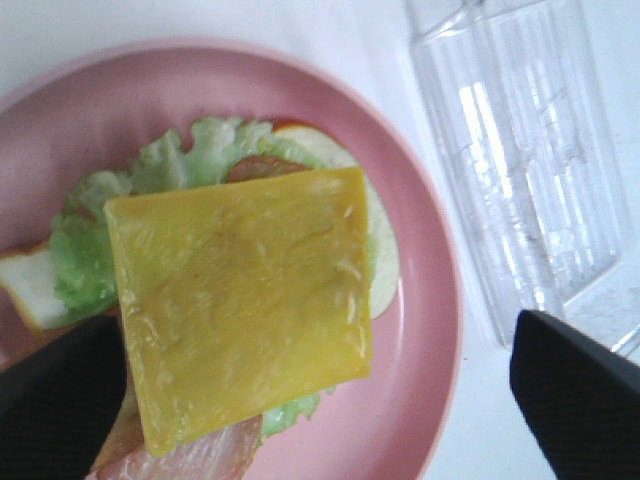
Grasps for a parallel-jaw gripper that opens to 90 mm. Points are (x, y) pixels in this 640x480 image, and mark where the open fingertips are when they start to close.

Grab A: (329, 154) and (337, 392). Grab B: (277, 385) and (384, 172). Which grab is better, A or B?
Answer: A

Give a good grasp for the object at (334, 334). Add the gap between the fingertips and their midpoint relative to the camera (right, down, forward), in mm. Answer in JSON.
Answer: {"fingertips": [[180, 174], [222, 435]], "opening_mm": 90, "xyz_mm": [-39, 30, 167]}

